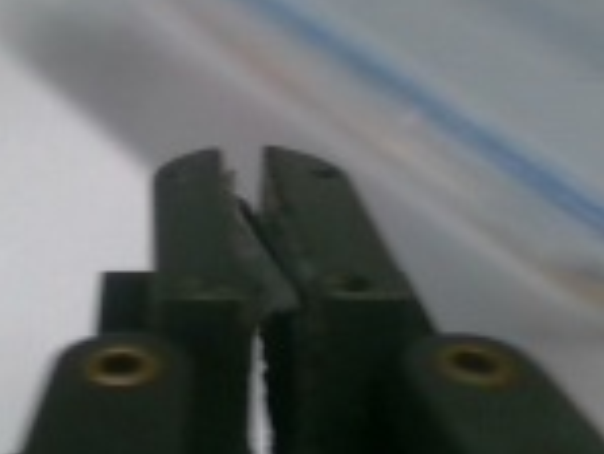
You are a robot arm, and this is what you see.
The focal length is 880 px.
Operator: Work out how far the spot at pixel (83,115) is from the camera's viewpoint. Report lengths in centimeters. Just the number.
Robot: 23.6
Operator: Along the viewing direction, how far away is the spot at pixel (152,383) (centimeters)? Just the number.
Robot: 6.8
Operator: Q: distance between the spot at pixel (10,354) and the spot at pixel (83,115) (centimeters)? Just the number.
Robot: 7.1
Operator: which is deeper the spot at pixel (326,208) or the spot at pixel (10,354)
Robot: spot at pixel (10,354)
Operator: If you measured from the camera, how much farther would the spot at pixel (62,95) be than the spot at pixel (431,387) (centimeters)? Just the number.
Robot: 17.1
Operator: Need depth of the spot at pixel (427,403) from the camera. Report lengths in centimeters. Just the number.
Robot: 6.8
